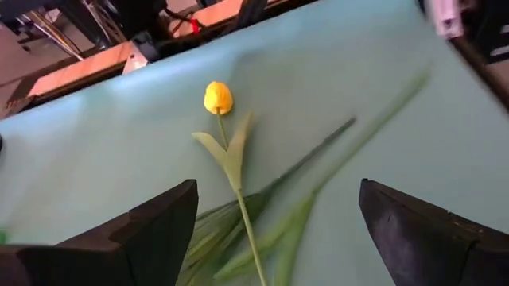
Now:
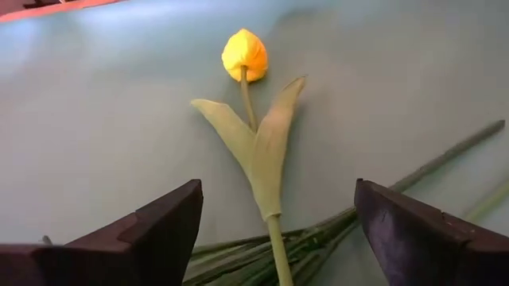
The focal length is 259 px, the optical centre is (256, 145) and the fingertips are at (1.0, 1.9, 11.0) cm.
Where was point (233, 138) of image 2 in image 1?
[216, 153]
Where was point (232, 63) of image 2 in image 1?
[210, 107]
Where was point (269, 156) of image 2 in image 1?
[234, 162]
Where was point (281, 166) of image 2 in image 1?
[241, 166]
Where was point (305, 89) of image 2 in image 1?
[254, 116]
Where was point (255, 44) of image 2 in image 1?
[221, 92]
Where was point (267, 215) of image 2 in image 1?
[236, 190]
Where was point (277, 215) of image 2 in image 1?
[243, 190]
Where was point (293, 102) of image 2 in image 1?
[245, 129]
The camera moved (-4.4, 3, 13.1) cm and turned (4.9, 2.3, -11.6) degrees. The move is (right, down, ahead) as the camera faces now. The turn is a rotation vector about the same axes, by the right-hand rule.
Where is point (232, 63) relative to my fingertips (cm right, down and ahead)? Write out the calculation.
Same point in image 1: (210, 107)
Lens distortion: small
Corrected for the turn = (210, 107) rotated by (-4.9, -2.3, 11.6) degrees = (206, 120)
Parallax in y = 120 − 63 = 57 px
Pixels from centre = 120 − 145 = -25 px
Depth = (focal length × move down − pixels from centre × move ahead) ÷ parallax = (259 × 3 − (-25) × 13.1) ÷ 57 = (777 − (-327.5)) ÷ 57 = 1104.5 ÷ 57 = 19.4 cm
Right of the camera = (x − centre x) × depth ÷ focal length = (232 − 256) × 19.4 ÷ 259 = -1.8 cm
Down from the camera = (y − centre y) × depth ÷ focal length = (63 − 145) × 19.4 ÷ 259 = -6.1 cm
From the fingertips = (right, down, depth) − fingertips = (-1.8, -6.1, 19.4) − (1.0, 1.9, 11.0) = (-2.8, -8.0, 8.4) cm
Would closing now pinch that exact spot? no
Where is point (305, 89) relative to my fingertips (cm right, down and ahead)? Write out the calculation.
Same point in image 1: (254, 116)
Lens distortion: small
Corrected for the turn = (254, 116) rotated by (-4.9, -2.3, 11.6) degrees = (247, 137)
Parallax in x = 247 − 305 = -58 px
Pixels from centre = 247 − 256 = -9 px
Depth = (focal length × move right − pixels from centre × move ahead) ÷ parallax = (259 × (-4.4) − (-9) × 13.1) ÷ (-58) = (-1139.6 − (-117.9)) ÷ (-58) = -1021.7 ÷ (-58) = 17.6 cm
Right of the camera = (x − centre x) × depth ÷ focal length = (305 − 256) × 17.6 ÷ 259 = 3.3 cm
Down from the camera = (y − centre y) × depth ÷ focal length = (89 − 145) × 17.6 ÷ 259 = -3.8 cm
From the fingertips = (right, down, depth) − fingertips = (3.3, -3.8, 17.6) − (1.0, 1.9, 11.0) = (2.3, -5.7, 6.6) cm
Would closing now pinch that exact spot? no
